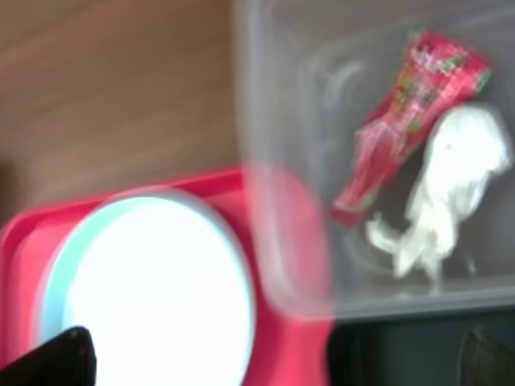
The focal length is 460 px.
**Compute the offset of the red snack wrapper from the fingertips (where they meet when closed) in the camera frame, x forward, y right, z down, in cm.**
(19.4, 10.9, -10.6)

